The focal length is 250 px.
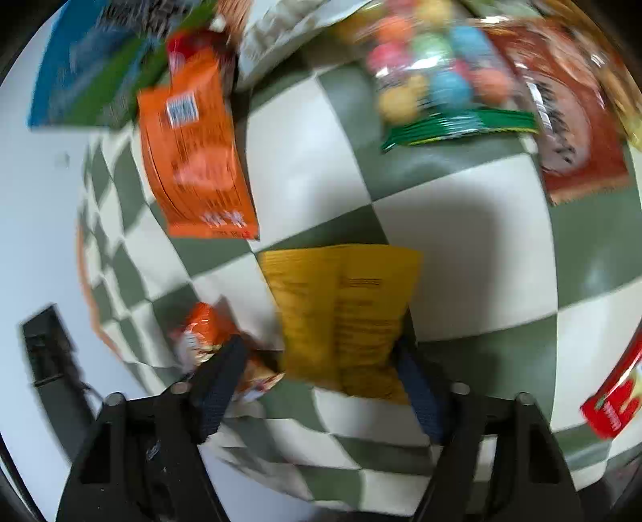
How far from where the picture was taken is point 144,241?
7.23 inches

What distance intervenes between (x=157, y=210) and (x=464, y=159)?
20.3 centimetres

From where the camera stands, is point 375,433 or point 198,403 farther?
point 375,433

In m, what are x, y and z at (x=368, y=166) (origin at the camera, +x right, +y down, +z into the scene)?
(0.020, -0.044, 0.096)

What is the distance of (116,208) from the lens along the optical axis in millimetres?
193

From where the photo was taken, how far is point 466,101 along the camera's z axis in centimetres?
6.8

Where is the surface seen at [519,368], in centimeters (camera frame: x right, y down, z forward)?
(10.3, 5.1, 9.0)

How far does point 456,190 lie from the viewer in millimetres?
84

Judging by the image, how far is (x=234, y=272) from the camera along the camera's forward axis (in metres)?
0.149

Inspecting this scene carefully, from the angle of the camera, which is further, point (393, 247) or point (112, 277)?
point (112, 277)

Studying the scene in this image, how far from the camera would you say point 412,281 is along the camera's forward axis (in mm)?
98

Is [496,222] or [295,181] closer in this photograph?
[496,222]

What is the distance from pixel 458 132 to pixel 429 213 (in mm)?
37

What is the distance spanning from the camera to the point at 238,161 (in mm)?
119

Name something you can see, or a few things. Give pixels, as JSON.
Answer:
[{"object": "red packet", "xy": [618, 402]}, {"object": "yellow snack bag", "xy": [345, 317]}, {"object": "brown-red packet", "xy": [570, 121]}, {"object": "blue-green box", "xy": [100, 68]}]

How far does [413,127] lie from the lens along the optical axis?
0.082 m

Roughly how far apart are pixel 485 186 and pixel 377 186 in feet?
0.150

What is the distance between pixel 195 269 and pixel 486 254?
0.178 metres
